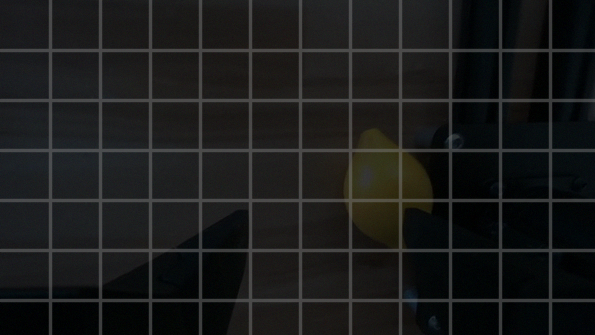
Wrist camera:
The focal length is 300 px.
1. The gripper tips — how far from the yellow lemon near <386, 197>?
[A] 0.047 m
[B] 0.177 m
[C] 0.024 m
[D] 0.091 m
[A] 0.047 m
